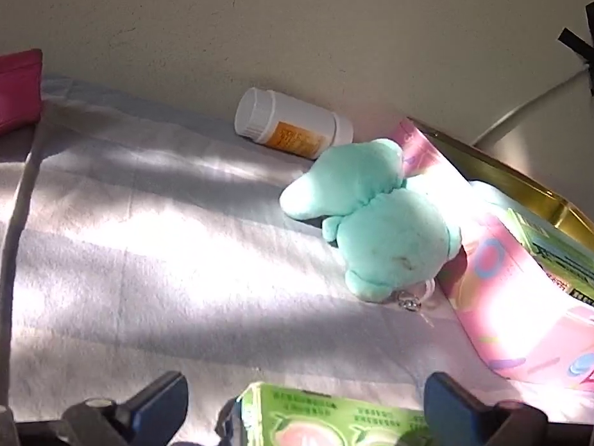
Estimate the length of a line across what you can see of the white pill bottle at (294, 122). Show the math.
Real span ≈ 5.0 cm
Opposite edges: (286, 152), (302, 100)
Span in pixels = √((302 − 286)² + (152 − 100)²) = 54 px
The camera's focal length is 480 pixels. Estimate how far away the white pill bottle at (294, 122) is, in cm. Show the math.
Distance from the camera = focal length × real span ÷ span in pixels = 480 × 5.0 ÷ 54 = 44.4 cm
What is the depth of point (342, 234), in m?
0.296
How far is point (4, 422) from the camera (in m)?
0.083
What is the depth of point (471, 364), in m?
0.286
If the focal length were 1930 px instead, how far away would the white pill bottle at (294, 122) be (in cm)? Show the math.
Distance from the camera = focal length × real span ÷ span in pixels = 1930 × 5.0 ÷ 54 = 178.7 cm
